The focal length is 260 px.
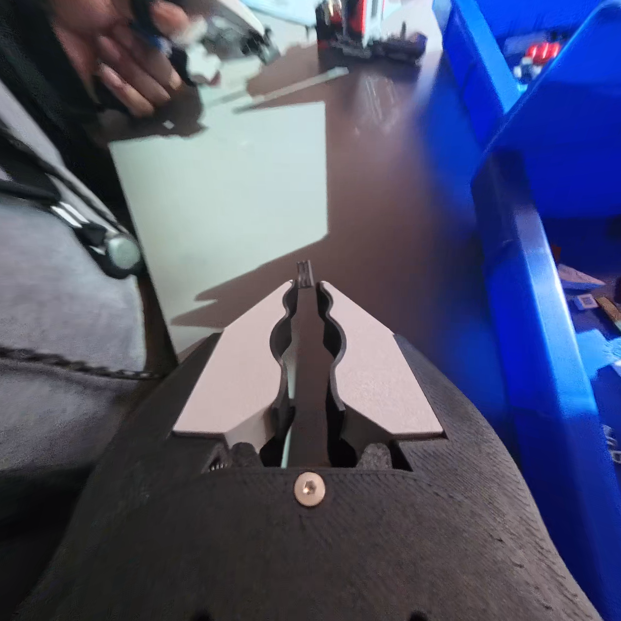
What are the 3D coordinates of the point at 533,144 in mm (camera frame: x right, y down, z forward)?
(117, -87, 137)

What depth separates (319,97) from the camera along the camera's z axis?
0.257 metres

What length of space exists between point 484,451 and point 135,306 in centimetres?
21.3

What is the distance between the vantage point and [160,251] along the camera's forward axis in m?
0.206

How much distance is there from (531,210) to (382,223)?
8.8cm

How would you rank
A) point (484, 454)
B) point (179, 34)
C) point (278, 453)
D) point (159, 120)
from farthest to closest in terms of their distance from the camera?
1. point (159, 120)
2. point (179, 34)
3. point (278, 453)
4. point (484, 454)

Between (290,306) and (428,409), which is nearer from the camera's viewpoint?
(428,409)

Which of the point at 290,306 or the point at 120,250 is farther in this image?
the point at 120,250

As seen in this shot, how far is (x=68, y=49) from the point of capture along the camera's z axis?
0.223 metres

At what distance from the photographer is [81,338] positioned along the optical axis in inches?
5.77

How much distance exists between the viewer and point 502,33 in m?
0.257

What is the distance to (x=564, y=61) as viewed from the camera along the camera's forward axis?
108mm

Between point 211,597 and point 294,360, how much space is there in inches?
4.92

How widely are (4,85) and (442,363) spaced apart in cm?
37.0

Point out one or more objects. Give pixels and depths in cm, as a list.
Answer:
- model (363,30): 25.0 cm
- table (218,184): 22.8 cm

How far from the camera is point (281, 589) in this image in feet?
0.129

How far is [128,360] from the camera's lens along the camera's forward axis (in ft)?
0.552

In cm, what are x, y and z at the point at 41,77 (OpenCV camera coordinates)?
(-23.6, -20.5, 22.8)
